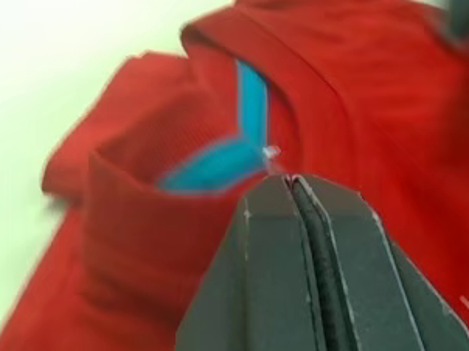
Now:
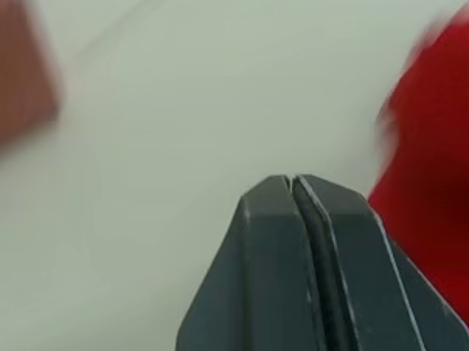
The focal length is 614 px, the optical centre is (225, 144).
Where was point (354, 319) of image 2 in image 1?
on the gripper
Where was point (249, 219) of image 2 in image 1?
on the gripper
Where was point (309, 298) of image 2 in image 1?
on the gripper
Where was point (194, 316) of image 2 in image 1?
on the gripper
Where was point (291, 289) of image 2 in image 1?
on the gripper
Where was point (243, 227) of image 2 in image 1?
on the gripper
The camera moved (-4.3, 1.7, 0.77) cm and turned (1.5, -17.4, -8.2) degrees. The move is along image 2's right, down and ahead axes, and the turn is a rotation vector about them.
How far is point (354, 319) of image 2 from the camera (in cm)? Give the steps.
In image 1: it moves with the camera, so can't triangulate
Depth: about 6.2 cm
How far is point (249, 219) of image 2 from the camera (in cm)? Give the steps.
In image 1: it moves with the camera, so can't triangulate
Depth: about 7.3 cm
